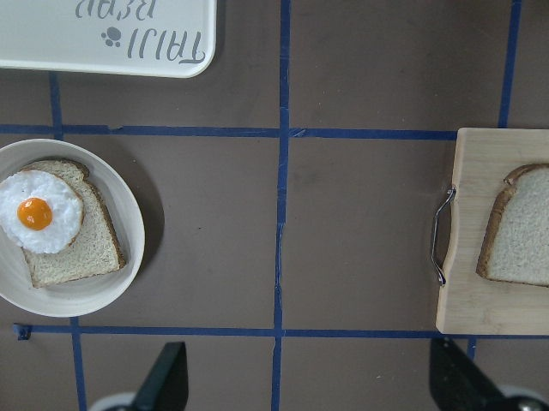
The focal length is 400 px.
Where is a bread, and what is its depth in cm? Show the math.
Pixel: (513, 256)
Edge pixels: (512, 171), (512, 282)
Apparent span = 282 - 171 = 111 px
Physical span ≈ 12.3 cm
Distance = focal length × physical span / apparent span = 400 × 12.3 / 111 = 44.3 cm
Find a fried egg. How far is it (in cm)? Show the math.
Pixel: (40, 207)
Edge pixels: (41, 171), (41, 253)
Apparent span = 253 - 171 = 82 px
Physical span ≈ 8.9 cm
Distance = focal length × physical span / apparent span = 400 × 8.9 / 82 = 43.4 cm
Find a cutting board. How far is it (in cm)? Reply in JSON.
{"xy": [475, 304], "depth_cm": 46.0}
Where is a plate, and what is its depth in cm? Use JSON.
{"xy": [79, 297], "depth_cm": 45.6}
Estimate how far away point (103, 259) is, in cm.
44.1
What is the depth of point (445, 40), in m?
0.414
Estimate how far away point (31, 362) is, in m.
0.490
